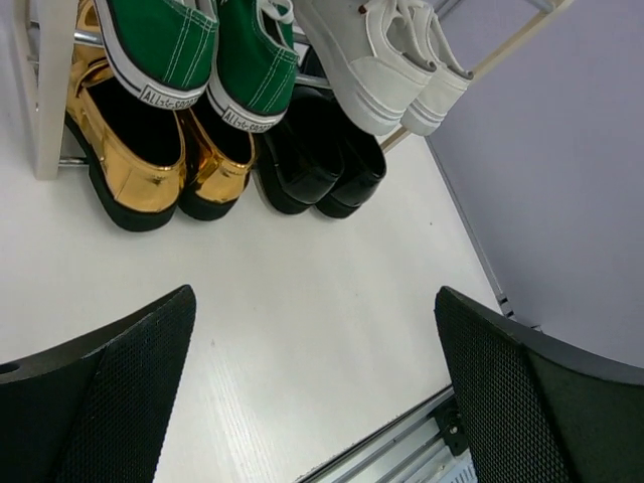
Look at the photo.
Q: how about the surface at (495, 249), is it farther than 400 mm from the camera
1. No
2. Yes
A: 2. Yes
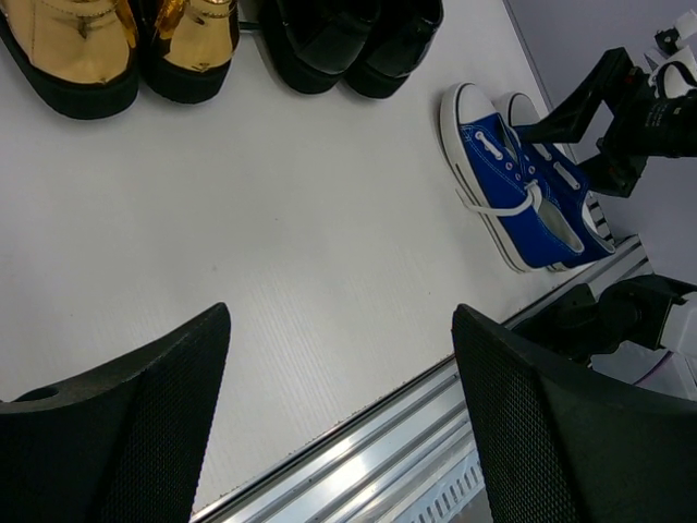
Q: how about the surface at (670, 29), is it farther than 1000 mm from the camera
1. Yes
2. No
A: 2. No
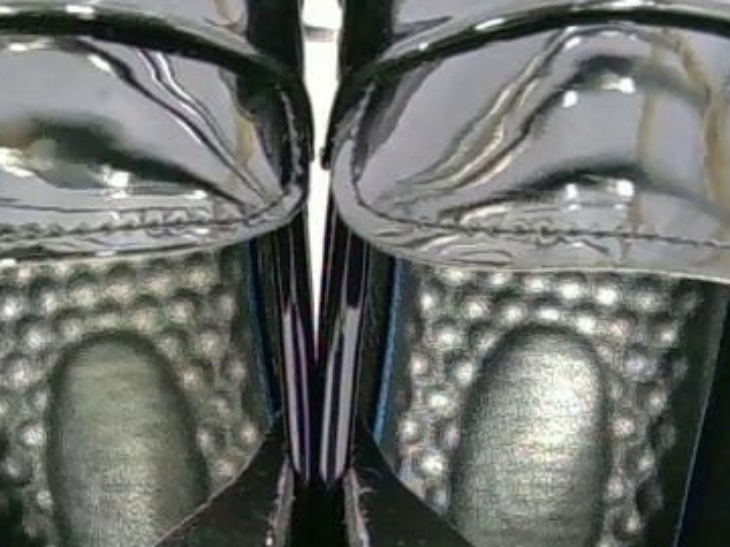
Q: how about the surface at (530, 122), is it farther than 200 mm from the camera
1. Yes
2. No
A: 2. No
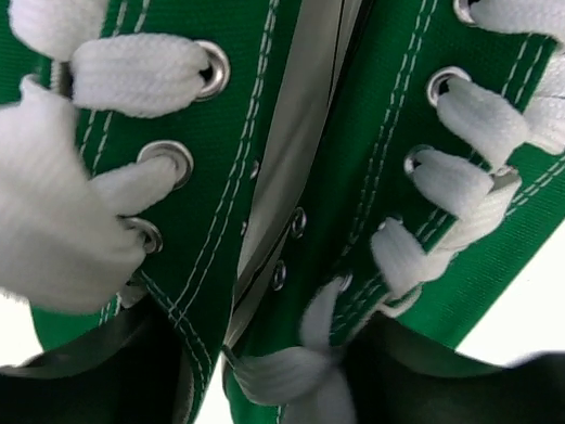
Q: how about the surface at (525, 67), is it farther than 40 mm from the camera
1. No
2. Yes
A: 2. Yes
